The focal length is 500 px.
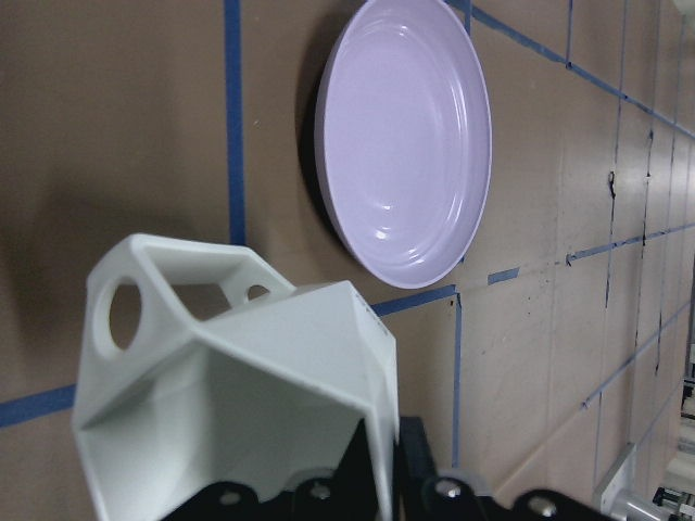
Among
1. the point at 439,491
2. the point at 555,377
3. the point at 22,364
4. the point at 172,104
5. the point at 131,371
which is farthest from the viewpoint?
the point at 555,377

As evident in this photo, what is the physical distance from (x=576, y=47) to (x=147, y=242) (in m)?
0.620

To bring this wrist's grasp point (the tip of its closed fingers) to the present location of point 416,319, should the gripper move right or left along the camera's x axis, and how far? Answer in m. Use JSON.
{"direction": "right", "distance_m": 0.040}

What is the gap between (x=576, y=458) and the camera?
30.14 inches

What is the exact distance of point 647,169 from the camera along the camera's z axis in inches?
38.22

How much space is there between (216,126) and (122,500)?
0.173 m

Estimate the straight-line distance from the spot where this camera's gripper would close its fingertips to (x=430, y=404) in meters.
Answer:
0.287

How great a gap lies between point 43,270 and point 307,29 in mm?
192

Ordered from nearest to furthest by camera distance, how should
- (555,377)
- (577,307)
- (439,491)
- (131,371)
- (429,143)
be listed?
1. (439,491)
2. (131,371)
3. (429,143)
4. (555,377)
5. (577,307)

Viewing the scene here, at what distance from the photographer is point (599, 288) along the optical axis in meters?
0.789

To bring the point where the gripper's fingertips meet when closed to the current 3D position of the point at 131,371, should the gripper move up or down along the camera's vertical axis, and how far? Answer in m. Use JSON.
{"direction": "up", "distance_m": 0.025}

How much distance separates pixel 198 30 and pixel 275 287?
0.129m

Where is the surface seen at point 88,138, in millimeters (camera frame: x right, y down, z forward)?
(-110, -51, 209)

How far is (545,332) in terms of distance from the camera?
0.626 metres

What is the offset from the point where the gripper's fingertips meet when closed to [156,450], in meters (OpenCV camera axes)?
(-0.076, 0.004, 0.004)

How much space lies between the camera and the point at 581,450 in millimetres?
788

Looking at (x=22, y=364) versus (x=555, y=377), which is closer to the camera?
(x=22, y=364)

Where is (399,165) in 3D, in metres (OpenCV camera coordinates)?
(0.034, -0.069, 0.366)

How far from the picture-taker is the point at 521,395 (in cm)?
58.4

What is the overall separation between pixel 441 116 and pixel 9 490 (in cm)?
35.5

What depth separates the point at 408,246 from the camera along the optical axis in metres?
0.379

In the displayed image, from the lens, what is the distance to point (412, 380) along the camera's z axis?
40.8 centimetres

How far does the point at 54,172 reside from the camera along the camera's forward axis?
201mm

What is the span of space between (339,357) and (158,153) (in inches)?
5.49

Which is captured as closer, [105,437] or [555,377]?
[105,437]

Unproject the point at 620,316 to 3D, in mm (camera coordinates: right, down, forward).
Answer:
(481, 102, 899)

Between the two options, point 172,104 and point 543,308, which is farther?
point 543,308
